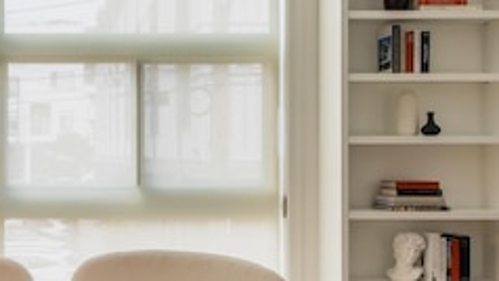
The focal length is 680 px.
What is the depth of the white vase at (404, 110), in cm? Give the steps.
Endpoints: (406, 91), (406, 135)
Real size: about 23.9 cm
Apparent size = 135 - 91 = 44 px
Depth = focal length * real size / apparent size = 680 * 23.9 / 44 = 369.4 cm
